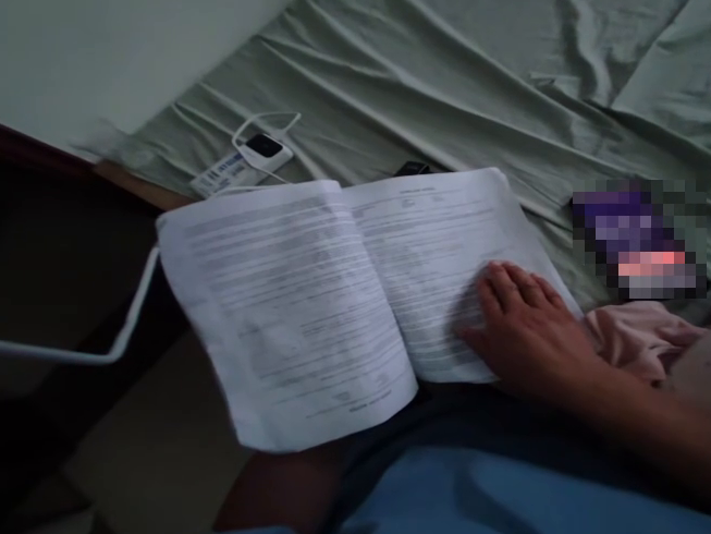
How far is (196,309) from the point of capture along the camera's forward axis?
34.1 centimetres

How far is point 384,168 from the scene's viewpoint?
0.469m

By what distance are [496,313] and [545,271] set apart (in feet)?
0.305

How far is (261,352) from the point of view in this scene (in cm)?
34.5

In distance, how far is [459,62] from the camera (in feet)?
1.552

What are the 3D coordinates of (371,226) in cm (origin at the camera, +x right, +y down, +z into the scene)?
(1.9, -5.7, 37.3)

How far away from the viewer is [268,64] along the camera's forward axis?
622mm

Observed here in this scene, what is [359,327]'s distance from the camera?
1.081ft

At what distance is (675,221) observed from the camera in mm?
289

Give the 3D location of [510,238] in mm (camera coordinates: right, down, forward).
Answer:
(176, -41, 361)

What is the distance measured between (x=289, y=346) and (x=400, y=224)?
193 mm

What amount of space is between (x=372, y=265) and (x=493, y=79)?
40.2cm

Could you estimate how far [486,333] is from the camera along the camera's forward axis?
0.311 m

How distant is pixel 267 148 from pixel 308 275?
306mm

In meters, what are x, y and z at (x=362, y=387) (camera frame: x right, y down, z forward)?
(0.009, 0.141, 0.320)

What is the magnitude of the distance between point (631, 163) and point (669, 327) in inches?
9.71

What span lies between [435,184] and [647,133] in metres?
0.276

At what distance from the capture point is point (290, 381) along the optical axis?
13.08 inches
